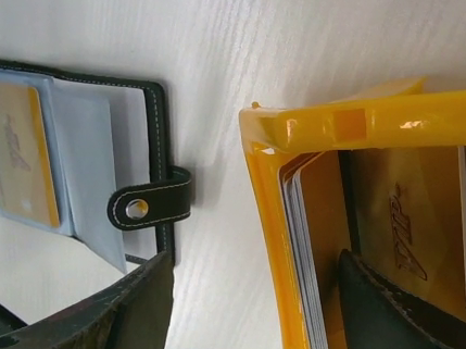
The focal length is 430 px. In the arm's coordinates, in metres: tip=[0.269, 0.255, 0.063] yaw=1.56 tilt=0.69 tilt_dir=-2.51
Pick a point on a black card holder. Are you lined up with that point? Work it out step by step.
Black card holder: at (152, 197)
Where the gripper would land if lowered straight down: (307, 215)
Gap right in the picture ~ -0.064 m
Gap up in the picture ~ 0.007 m
Picture right, in the arm's axes = (cos(yaw), sin(yaw)) = (cos(1.56), sin(1.56)) = (0.011, 1.000)
Picture up, in the arm's axes = (-sin(yaw), cos(yaw)) = (-1.000, 0.011)
Move = gap right * picture right + gap up * picture up = -0.064 * (0.011, 1.000) + 0.007 * (-1.000, 0.011) = (-0.008, -0.064) m
Target = tip + move = (0.269, 0.255) + (-0.008, -0.064) = (0.261, 0.191) m
Length of the move = sqrt((-0.008)**2 + (-0.064)**2) = 0.064 m
Lined up (within 0.02 m)? 0.064 >= 0.02, so no
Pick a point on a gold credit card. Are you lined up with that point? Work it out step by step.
Gold credit card: at (8, 104)
Where the gripper would land if lowered straight down: (307, 215)
Gap right in the picture ~ -0.179 m
Gap up in the picture ~ 0.040 m
Picture right, in the arm's axes = (cos(yaw), sin(yaw)) = (cos(1.56), sin(1.56)) = (0.011, 1.000)
Picture up, in the arm's axes = (-sin(yaw), cos(yaw)) = (-1.000, 0.011)
Move = gap right * picture right + gap up * picture up = -0.179 * (0.011, 1.000) + 0.040 * (-1.000, 0.011) = (-0.042, -0.179) m
Target = tip + move = (0.269, 0.255) + (-0.042, -0.179) = (0.227, 0.076) m
Length of the move = sqrt((-0.042)**2 + (-0.179)**2) = 0.184 m
Lined up (within 0.02 m)? 0.184 >= 0.02, so no
